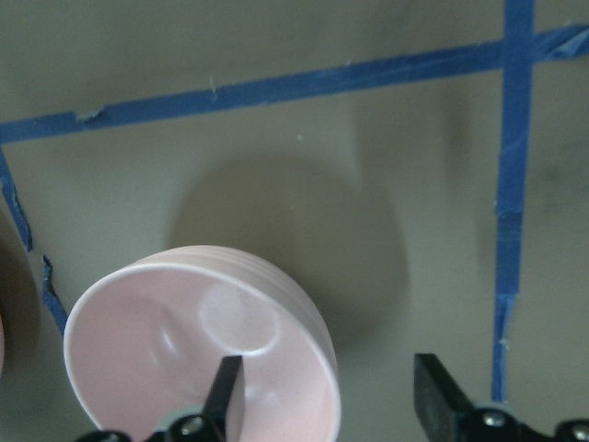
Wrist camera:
Of the two, point x=564, y=99 and point x=43, y=75, which is closest to the camera? -> point x=564, y=99
What is the depth value of point x=457, y=30? Use metres. -> 0.151
Tell me how far into the scene point x=455, y=162 sits, measured from the camera. Use metres. -> 0.169
i need the depth for point x=312, y=198
Use metres. -> 0.187
How far away does point x=91, y=68 sit from the point where this was shot? Use metres. -> 0.184
